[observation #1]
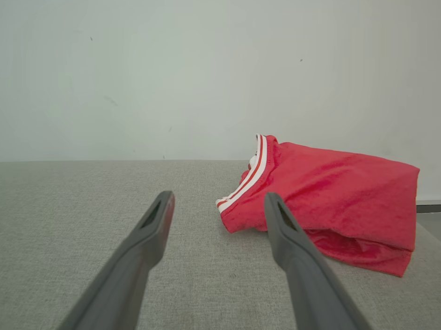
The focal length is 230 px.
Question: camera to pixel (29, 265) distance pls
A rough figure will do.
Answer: It's 23 centimeters away.

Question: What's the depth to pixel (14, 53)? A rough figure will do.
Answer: The depth is 61 centimeters.

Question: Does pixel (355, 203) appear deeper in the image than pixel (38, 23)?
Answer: no

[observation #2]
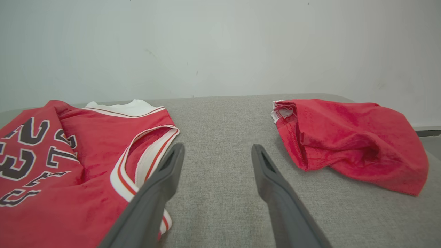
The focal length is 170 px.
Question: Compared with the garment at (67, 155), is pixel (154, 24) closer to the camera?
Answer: no

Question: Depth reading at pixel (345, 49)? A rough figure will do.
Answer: 62 centimeters.

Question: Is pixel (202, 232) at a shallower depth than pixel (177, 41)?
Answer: yes

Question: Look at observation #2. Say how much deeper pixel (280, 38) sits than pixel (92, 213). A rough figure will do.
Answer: Roughly 46 centimeters.

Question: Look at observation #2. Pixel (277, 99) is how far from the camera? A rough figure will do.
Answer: 39 centimeters.

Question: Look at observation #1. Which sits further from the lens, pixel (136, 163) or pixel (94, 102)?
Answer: Pixel (94, 102) lies farther out.

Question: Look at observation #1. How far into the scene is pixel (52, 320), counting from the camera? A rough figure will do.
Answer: Somewhere near 18 centimeters.

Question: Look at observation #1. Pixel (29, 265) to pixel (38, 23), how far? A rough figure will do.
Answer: 65 centimeters

